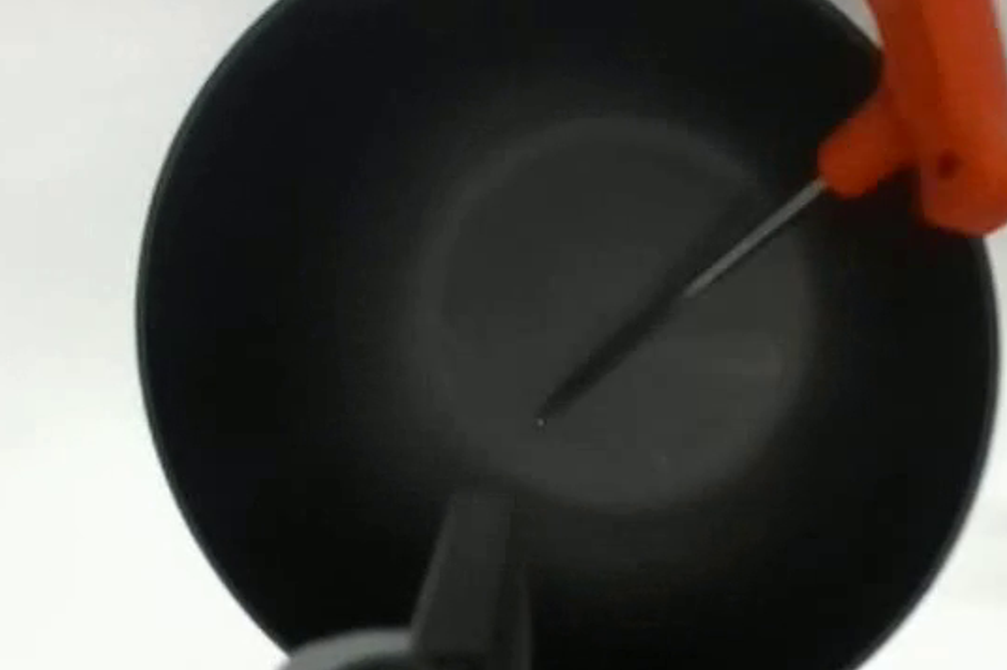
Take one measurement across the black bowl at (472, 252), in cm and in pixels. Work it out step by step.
Physical size ≈ 18.7 cm
Edge pixels: (161, 178), (985, 454)
Apparent size = √((985 − 161)² + (454 − 178)²) = 869 px
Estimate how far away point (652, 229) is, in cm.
34.6
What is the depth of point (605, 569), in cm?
36.2
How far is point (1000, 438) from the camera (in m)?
0.34
